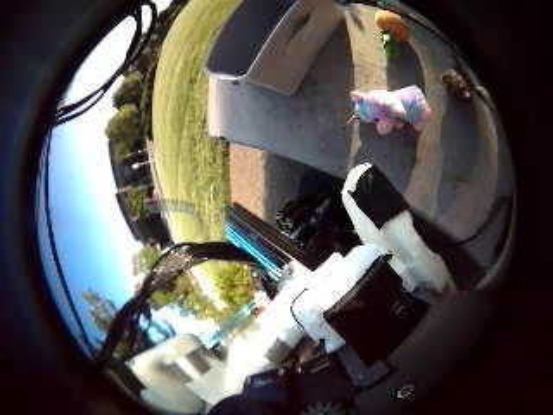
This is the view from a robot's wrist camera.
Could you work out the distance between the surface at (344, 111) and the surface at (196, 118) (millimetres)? 2331 millimetres
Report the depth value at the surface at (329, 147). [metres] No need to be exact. 0.31 metres
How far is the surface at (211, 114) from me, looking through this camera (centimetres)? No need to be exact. 55 centimetres
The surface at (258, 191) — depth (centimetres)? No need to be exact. 137 centimetres
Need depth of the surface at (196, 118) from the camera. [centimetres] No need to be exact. 167 centimetres
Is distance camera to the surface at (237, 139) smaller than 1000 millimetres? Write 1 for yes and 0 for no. 1
